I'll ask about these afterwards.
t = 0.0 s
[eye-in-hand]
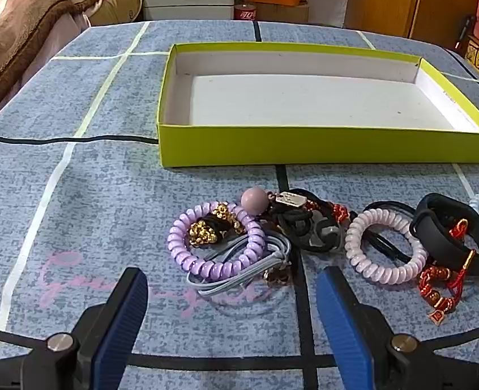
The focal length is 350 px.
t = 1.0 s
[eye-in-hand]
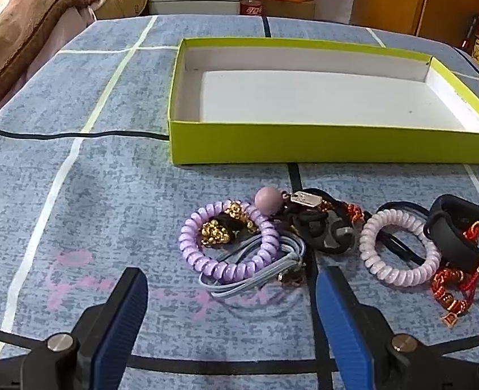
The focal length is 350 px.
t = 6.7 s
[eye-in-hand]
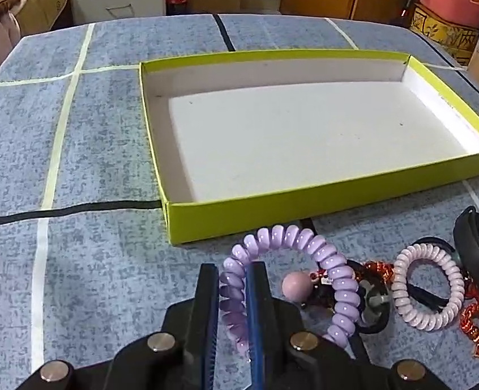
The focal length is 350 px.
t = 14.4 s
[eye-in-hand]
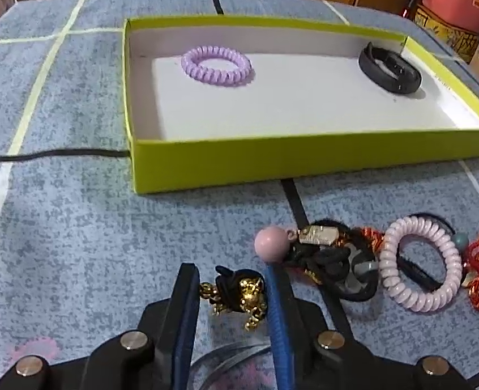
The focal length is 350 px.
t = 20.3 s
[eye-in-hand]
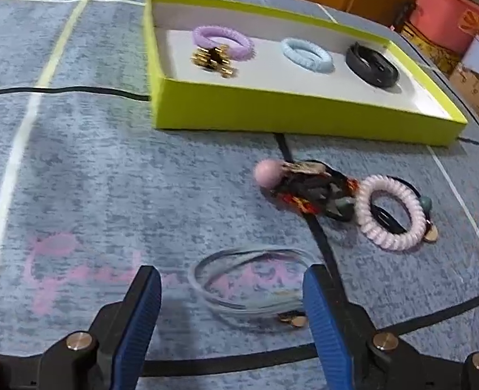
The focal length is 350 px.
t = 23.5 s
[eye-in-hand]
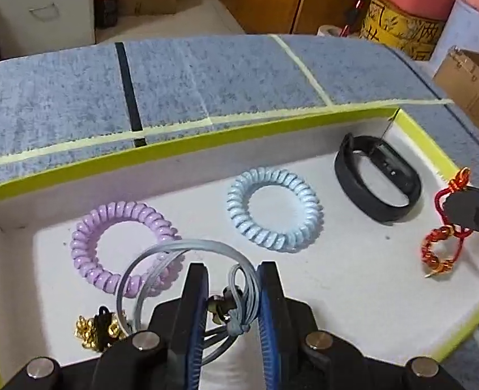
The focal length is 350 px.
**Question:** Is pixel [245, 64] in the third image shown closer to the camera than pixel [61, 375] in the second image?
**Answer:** nope

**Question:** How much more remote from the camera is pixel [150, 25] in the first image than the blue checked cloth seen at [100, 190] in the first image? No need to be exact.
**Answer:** 22 centimeters

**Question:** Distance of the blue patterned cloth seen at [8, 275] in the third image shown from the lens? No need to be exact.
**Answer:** 16 centimeters

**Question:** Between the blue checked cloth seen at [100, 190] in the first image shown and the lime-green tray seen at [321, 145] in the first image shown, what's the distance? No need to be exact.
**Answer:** 15 centimeters

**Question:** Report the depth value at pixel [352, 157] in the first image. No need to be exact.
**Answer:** 24 centimeters

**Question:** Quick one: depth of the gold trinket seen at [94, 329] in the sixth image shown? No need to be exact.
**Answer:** 13 centimeters

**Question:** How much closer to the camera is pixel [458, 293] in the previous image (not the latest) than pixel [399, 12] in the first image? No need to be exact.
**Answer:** 85 centimeters

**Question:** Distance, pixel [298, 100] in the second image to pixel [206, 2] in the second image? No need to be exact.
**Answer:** 123 centimeters

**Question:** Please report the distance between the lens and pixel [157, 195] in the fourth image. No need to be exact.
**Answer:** 17 centimeters

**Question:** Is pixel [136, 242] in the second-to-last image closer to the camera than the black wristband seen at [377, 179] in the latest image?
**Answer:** yep

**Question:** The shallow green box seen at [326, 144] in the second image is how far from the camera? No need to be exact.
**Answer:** 22 centimeters

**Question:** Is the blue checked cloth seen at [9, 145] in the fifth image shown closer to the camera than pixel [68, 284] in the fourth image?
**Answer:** nope

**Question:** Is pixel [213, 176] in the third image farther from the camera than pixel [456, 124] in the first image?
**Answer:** nope

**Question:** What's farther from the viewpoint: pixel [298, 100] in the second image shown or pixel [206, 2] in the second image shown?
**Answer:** pixel [206, 2] in the second image shown

